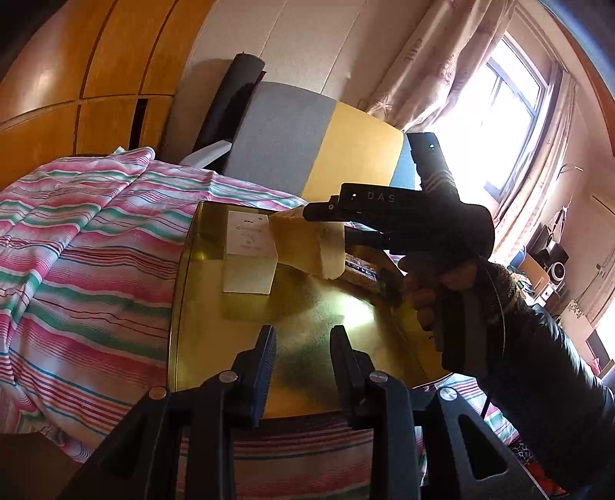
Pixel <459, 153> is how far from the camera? 120.4 cm.
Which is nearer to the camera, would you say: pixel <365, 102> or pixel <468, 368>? Pixel <468, 368>.
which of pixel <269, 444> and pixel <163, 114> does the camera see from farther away Pixel <163, 114>.
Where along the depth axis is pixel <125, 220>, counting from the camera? 27.1 cm.
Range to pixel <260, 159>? 95.7 cm.
